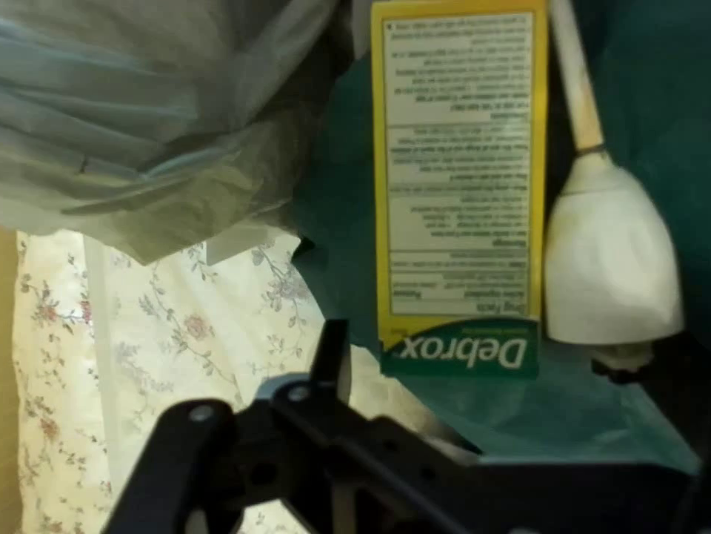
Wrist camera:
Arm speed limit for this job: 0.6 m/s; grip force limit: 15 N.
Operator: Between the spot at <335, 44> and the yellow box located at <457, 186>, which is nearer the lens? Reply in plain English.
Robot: That would be the yellow box located at <457, 186>.
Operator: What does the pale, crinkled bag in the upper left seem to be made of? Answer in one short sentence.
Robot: It seems to be made of thin plastic.
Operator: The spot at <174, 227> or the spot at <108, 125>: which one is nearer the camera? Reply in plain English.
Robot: The spot at <108, 125>, it seems.
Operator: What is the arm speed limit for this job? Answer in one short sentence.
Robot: The arm speed limit is 0.6 m/s.
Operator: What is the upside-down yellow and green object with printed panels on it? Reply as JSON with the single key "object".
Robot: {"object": "box"}
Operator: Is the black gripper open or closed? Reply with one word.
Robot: Closed
